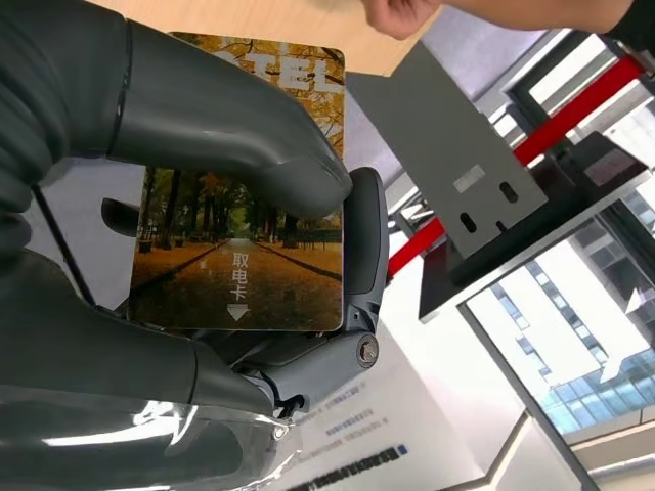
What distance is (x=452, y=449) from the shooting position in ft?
9.425

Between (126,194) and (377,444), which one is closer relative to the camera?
(126,194)

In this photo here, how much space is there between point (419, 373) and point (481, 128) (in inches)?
93.59

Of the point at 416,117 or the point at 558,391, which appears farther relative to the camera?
the point at 558,391

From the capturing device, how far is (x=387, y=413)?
10.386 ft

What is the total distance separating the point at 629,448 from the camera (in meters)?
3.271

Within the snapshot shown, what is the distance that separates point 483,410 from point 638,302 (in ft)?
4.457

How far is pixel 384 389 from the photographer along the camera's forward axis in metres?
3.161

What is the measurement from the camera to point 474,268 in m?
0.895

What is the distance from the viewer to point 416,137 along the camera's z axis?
985 mm

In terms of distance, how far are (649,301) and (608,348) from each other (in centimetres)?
46.0

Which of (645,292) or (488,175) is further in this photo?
(645,292)

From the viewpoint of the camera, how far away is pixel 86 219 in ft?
5.901

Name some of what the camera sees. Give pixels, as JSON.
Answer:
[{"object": "card", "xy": [243, 235]}]

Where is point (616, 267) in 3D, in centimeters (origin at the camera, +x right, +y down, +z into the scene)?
(211.8, 16.1, 317.7)

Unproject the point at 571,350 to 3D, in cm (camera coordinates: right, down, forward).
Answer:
(193.3, 83.1, 343.5)

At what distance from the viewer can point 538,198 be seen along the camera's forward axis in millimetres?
838

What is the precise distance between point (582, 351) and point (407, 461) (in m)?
1.614
